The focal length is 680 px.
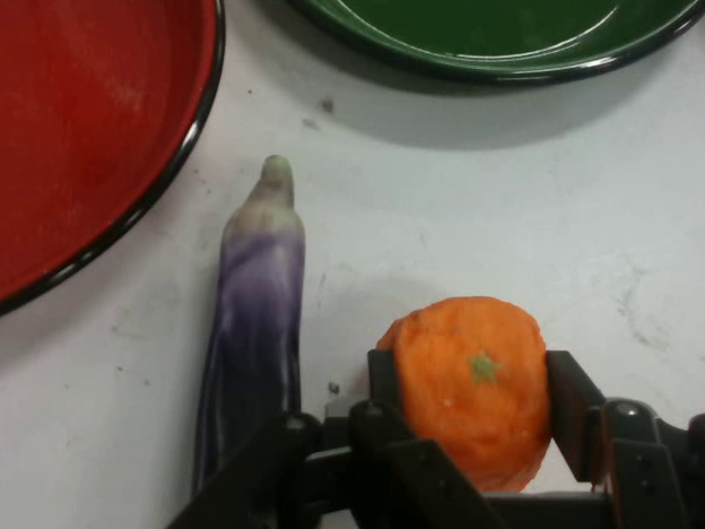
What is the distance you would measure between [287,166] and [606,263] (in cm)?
12.5

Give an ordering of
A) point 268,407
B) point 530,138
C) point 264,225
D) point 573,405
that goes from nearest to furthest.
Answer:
point 573,405
point 268,407
point 264,225
point 530,138

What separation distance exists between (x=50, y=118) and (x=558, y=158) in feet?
0.663

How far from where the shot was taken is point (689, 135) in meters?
0.282

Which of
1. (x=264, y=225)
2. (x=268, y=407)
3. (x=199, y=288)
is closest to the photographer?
(x=268, y=407)

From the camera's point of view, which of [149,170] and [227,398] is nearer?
[227,398]

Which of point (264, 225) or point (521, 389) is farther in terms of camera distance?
point (264, 225)

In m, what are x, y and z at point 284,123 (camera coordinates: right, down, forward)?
(-0.028, -0.057, 0.278)

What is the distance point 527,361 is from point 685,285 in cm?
12.0

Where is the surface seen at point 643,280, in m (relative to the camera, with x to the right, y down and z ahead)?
(0.109, 0.006, 0.258)

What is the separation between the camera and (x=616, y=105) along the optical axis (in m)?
0.286

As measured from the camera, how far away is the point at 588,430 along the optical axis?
0.472 ft

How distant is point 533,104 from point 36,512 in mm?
238

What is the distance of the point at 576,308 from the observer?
253mm

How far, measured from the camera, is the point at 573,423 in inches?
6.02

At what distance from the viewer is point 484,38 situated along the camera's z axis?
0.963 feet

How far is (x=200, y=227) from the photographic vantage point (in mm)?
260

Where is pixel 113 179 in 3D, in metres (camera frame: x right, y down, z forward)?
(-0.090, -0.032, 0.260)

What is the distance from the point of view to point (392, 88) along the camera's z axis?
0.935 feet

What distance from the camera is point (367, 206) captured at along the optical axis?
26.6 cm

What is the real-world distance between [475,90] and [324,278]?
0.342 ft

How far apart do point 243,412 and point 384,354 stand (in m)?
0.057
